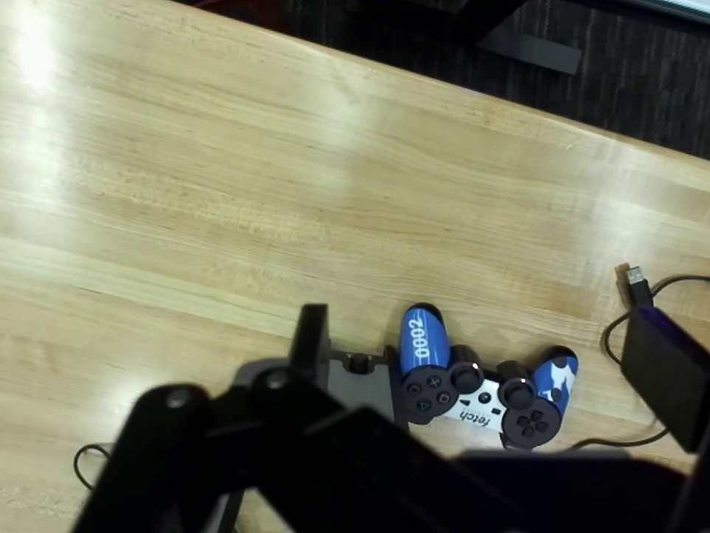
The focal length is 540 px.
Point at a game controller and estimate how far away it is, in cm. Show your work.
Location: (507, 398)
Edges: (398, 356), (565, 407)
Size in pixels = √((565 − 398)² + (407 − 356)²) = 175 px
Physical size ≈ 14.2 cm
Depth = focal length × physical size / size in pixels = 540 × 14.2 / 175 = 43.8 cm
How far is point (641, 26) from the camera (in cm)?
138.4
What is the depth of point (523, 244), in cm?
45.8
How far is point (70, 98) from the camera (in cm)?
42.2
